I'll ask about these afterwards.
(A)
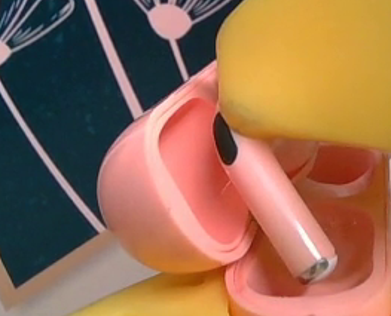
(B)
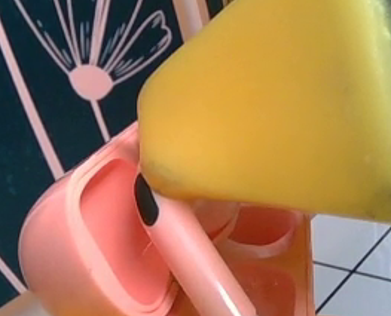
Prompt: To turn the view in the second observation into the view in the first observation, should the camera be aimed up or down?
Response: down

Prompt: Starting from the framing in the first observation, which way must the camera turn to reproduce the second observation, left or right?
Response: right

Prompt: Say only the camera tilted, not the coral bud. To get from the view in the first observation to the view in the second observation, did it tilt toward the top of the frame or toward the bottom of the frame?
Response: toward the top of the frame

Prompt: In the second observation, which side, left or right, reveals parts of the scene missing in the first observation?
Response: right

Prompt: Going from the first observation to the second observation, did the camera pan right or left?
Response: right

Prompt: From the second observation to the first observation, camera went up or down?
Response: down

